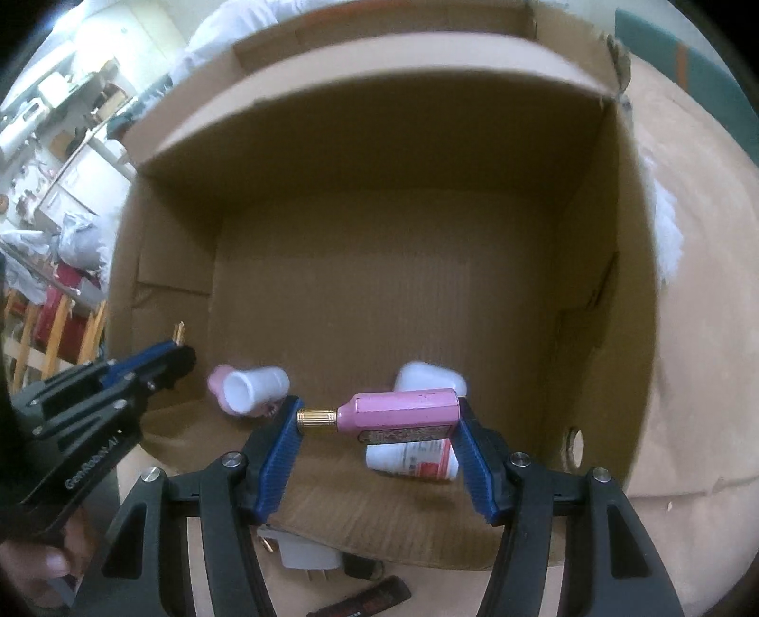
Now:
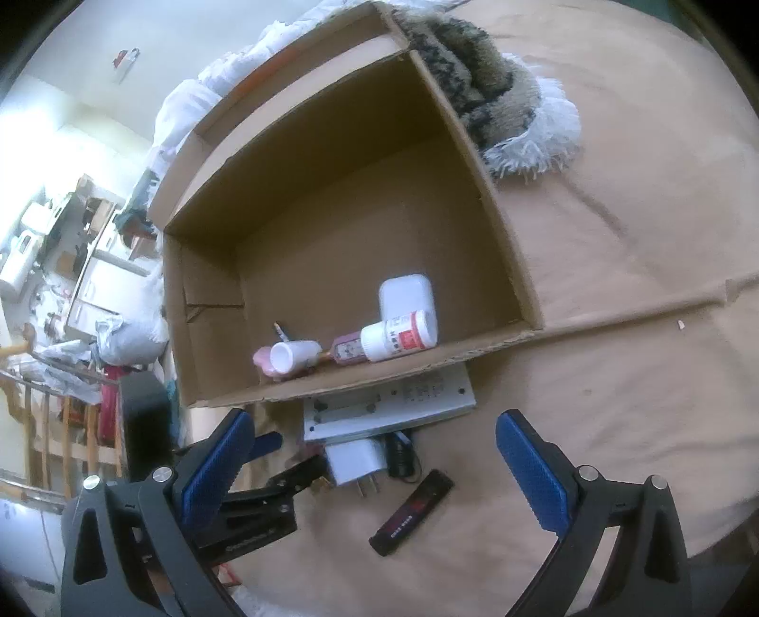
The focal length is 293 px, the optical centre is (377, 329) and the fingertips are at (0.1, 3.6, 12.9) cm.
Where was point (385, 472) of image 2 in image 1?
[340, 570]
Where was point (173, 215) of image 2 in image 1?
[158, 150]
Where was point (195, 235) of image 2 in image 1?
[178, 185]
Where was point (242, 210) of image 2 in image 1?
[249, 176]
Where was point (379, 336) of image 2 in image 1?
[394, 453]
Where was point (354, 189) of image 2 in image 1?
[411, 210]
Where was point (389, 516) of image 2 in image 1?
[335, 602]
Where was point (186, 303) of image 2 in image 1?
[137, 280]
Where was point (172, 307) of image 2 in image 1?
[117, 284]
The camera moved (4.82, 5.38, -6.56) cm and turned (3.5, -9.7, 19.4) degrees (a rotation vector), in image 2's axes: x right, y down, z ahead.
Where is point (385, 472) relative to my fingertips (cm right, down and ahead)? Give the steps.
Same point in image 1: (340, 570)
Lens distortion: too large to triangulate
Estimated depth ≈ 20.1 cm
Right of the camera ≈ 0.6 cm
Down from the camera ≈ 10.8 cm
Offset = (right, down, depth) - fingertips = (0.6, 10.8, 20.1) - (0.1, 3.6, 12.9) = (0.5, 7.2, 7.2) cm
Between the fingers? no
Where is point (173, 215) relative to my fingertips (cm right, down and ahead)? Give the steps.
Same point in image 1: (158, 150)
Lens distortion: too large to triangulate
Estimated depth ≈ 22.2 cm
Right of the camera ≈ -20.3 cm
Down from the camera ≈ -11.3 cm
Offset = (right, down, depth) - fingertips = (-20.3, -11.3, 22.2) - (0.1, 3.6, 12.9) = (-20.4, -14.9, 9.3) cm
Between the fingers? no
